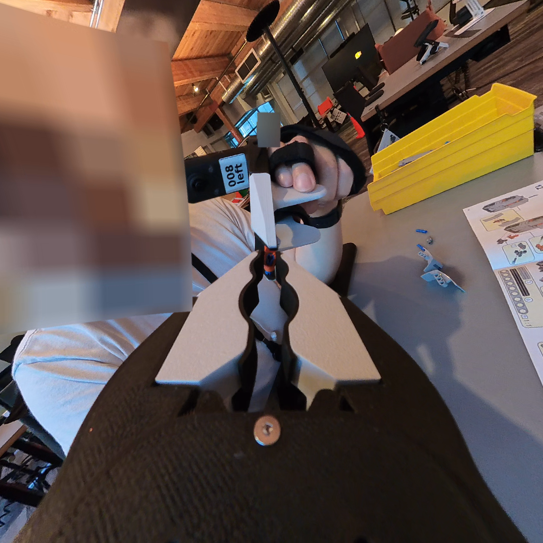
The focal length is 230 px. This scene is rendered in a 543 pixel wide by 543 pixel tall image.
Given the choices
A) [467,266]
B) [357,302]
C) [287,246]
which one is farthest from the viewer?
[357,302]

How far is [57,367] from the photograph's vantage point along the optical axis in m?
0.28

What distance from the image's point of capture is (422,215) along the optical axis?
50.0 centimetres

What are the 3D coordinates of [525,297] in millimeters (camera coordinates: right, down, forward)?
(293, 30, 263)

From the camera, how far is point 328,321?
0.08 metres

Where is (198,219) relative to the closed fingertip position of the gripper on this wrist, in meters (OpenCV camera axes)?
(-0.135, -0.084, 0.271)

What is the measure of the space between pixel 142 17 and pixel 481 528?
3.92 m

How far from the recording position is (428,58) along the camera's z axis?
1469mm

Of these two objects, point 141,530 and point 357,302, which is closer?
point 141,530

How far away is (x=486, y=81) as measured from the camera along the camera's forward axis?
8.942 feet

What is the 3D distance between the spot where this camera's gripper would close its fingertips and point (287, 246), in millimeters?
45

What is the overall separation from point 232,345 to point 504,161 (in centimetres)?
63.9

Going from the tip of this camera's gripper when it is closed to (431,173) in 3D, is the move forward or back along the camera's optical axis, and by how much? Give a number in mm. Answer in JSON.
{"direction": "forward", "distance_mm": 337}

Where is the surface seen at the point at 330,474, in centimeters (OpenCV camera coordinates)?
(1.1, 3.9, 4.4)

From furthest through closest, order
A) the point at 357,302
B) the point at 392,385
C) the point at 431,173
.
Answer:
the point at 431,173 > the point at 357,302 > the point at 392,385

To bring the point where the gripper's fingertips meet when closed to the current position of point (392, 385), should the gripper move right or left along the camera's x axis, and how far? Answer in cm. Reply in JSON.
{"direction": "right", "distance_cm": 3.5}

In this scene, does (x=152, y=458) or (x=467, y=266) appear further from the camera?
(x=467, y=266)

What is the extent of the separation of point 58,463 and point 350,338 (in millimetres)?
2480

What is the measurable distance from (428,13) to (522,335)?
290.0cm

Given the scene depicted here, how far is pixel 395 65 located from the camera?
2.14 m

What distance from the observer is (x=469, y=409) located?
229mm

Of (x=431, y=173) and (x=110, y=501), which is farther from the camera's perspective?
(x=431, y=173)

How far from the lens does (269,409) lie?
0.36 m

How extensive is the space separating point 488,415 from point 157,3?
12.494ft

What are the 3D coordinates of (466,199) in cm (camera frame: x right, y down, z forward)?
(38.4, -14.2, 45.0)

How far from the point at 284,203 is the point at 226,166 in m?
0.12

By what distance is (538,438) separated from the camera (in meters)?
0.19
